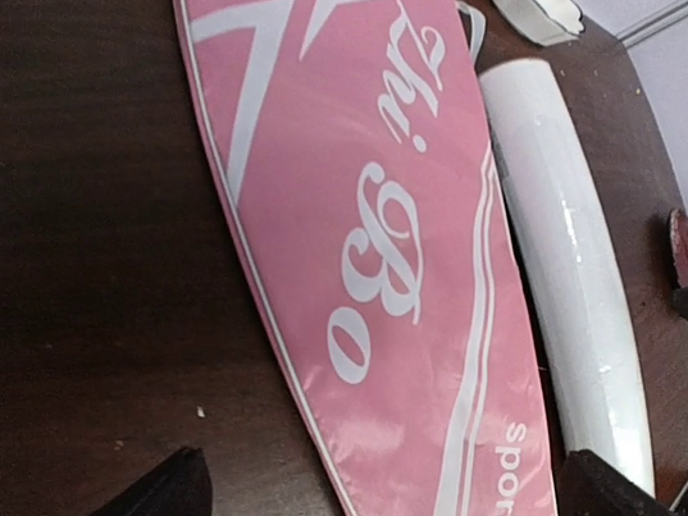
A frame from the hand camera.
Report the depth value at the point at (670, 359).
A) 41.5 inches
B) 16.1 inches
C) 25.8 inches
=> B) 16.1 inches
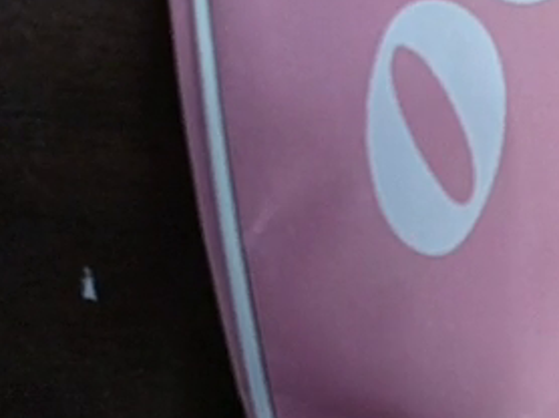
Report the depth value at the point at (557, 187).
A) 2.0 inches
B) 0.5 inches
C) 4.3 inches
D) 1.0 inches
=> C) 4.3 inches
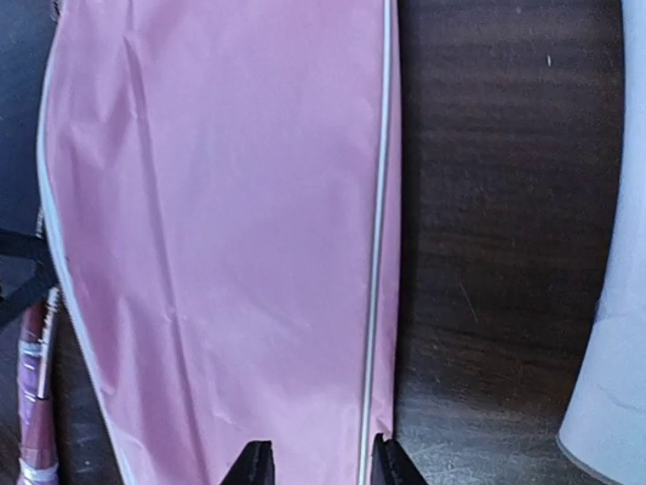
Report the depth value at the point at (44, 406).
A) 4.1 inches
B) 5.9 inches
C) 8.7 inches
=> C) 8.7 inches
